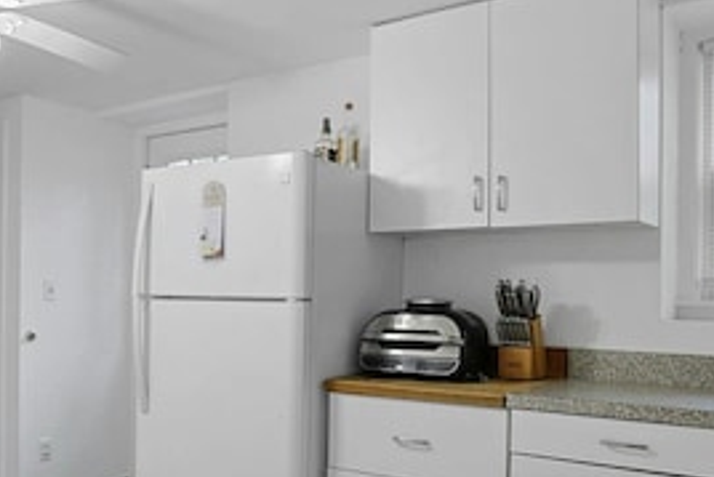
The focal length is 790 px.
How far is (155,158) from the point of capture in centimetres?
456

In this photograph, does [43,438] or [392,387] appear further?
[43,438]

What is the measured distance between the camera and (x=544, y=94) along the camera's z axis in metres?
2.71

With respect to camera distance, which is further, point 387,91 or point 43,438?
point 43,438

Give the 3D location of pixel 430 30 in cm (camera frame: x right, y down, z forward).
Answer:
(23, -72, 294)

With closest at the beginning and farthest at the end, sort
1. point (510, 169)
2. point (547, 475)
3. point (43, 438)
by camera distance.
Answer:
point (547, 475)
point (510, 169)
point (43, 438)

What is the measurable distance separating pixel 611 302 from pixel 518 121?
2.40 feet

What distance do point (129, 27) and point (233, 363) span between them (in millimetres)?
1344

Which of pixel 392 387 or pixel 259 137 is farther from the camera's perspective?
pixel 259 137

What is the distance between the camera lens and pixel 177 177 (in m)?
2.94

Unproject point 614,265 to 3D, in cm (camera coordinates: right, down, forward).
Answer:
(87, 11, 295)

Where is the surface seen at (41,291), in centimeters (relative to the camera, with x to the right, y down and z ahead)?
(-168, 28, 400)

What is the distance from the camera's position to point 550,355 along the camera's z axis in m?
3.00

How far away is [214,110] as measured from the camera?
13.7 ft

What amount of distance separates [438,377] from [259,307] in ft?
2.10

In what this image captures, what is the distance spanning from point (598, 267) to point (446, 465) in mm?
956

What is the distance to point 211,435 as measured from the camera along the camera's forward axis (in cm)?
277

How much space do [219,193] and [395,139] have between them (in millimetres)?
672

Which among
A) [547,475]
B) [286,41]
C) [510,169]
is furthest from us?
[286,41]

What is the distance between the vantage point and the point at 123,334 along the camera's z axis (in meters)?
4.51

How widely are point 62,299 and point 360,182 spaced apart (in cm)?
204

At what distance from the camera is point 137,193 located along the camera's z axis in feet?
14.9

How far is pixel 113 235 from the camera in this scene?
4.49 m
